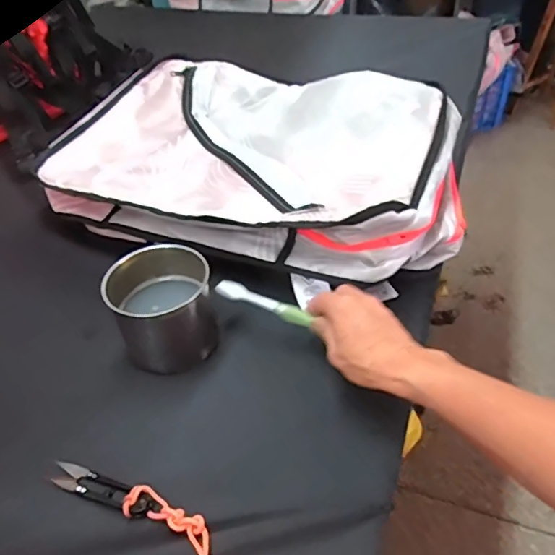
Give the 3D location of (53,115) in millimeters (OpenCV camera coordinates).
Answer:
(-420, -305, 952)

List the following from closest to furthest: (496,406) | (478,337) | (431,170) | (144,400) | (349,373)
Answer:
(496,406)
(349,373)
(144,400)
(431,170)
(478,337)

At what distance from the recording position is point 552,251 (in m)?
1.70

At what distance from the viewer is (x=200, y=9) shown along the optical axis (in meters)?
1.57

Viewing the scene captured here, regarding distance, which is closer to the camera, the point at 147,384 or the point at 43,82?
the point at 147,384

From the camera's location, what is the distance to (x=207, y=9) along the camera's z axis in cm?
155.6

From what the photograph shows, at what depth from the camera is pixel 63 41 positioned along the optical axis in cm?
96.9

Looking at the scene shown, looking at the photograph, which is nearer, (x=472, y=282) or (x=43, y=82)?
(x=43, y=82)

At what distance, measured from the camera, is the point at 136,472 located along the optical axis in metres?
0.49

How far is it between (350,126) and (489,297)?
1.09 m

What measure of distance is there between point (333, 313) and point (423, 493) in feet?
2.91

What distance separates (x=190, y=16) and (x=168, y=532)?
1.57 metres

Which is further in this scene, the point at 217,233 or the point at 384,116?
the point at 384,116

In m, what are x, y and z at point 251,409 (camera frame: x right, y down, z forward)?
(-0.027, 0.141, 0.542)

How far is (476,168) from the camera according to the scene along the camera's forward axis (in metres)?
1.94

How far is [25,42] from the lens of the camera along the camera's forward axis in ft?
2.89

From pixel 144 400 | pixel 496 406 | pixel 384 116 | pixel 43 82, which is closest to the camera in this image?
pixel 496 406

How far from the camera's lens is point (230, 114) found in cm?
76.8

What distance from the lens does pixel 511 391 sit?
1.257 feet

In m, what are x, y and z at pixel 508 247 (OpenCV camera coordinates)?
(0.782, -0.102, 1.719)

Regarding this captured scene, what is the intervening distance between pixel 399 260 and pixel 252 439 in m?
0.25

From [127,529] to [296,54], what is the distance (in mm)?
1315

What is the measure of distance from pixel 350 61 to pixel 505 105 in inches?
48.51
